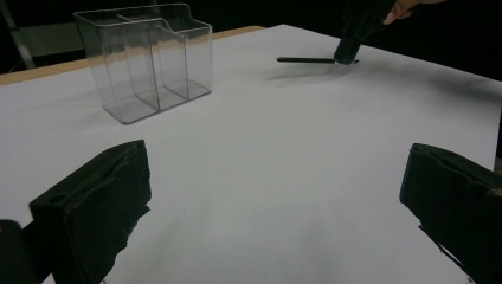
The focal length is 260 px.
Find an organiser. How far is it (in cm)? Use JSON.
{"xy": [147, 44], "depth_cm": 25.3}
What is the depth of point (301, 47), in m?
0.553
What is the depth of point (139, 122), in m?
0.287
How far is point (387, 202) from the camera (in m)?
0.216
